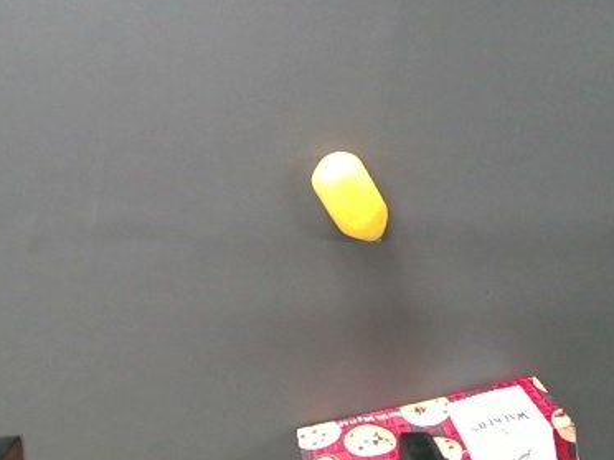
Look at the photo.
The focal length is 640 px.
Looking through the camera, pixel <175, 55> is about 21.4 in away.
Straight-line distance, pixel <137, 35> to pixel <175, 55>: 1.4 in.
From pixel <103, 269> to pixel <202, 84> it is 7.6 in.
Comparing pixel <137, 35> and pixel <469, 350>, the smaller distance from the camera belongs to pixel <137, 35>.
The distance from the camera to pixel <103, 269> is 22.9 in.
